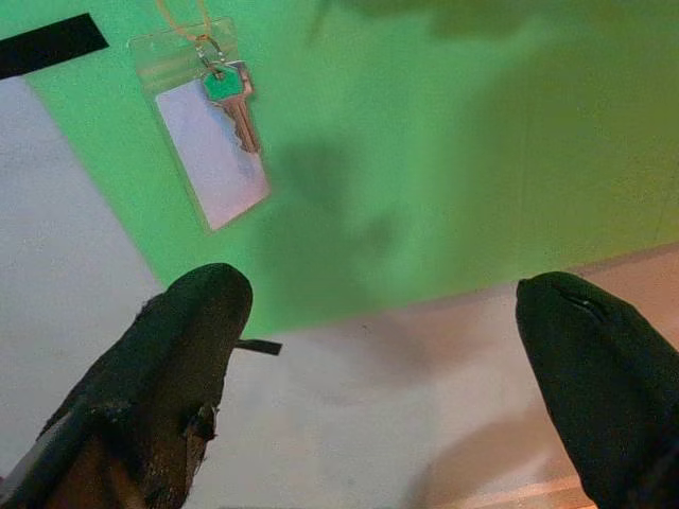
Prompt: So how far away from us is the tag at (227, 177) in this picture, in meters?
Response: About 0.252 m

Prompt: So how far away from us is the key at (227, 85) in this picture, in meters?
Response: About 0.229 m

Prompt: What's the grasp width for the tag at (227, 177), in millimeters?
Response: About 36 mm

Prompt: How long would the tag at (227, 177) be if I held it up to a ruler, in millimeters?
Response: About 79 mm

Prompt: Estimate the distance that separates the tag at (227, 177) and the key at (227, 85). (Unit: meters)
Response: About 0.051 m

